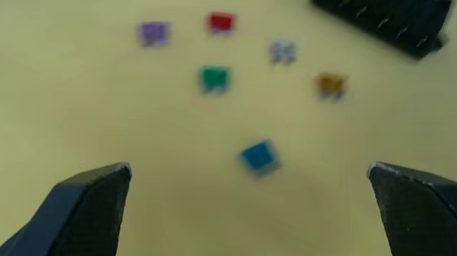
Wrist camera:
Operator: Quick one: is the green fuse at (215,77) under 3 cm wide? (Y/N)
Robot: Y
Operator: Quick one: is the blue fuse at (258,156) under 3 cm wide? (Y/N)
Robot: Y
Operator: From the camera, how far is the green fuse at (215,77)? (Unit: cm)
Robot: That's 22.3 cm.
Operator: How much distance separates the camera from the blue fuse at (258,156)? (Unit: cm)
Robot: Close to 19.2 cm.
